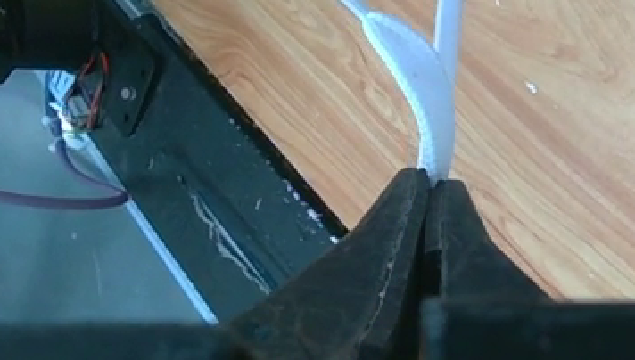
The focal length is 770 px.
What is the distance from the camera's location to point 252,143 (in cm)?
51.3

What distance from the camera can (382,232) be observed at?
0.371 feet

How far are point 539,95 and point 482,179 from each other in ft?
0.18

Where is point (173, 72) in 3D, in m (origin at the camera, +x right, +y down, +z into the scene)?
(-0.100, -0.079, 0.571)

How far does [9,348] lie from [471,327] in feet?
0.07

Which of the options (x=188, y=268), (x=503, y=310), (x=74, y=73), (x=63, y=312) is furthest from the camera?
(x=63, y=312)

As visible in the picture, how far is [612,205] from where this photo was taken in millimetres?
328

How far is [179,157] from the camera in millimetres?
571

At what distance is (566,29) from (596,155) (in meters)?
0.06

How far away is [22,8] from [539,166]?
0.41 metres

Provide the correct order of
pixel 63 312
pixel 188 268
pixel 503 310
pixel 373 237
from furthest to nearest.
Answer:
pixel 63 312, pixel 188 268, pixel 373 237, pixel 503 310

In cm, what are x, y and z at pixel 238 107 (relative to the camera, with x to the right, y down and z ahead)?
(-5.1, -4.9, 53.0)

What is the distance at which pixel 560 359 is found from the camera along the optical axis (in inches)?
1.27

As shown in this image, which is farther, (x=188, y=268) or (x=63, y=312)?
(x=63, y=312)

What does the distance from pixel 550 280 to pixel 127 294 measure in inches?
14.76

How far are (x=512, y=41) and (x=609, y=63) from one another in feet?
0.17

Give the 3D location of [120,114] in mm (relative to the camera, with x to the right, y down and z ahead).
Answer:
(-146, -51, 618)

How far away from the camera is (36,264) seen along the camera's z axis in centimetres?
74.7

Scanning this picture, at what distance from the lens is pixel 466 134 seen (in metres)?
0.39

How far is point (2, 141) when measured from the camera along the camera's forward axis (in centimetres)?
78.5

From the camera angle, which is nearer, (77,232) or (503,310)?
(503,310)

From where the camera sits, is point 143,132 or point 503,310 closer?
point 503,310

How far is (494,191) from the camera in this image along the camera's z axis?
0.37 m
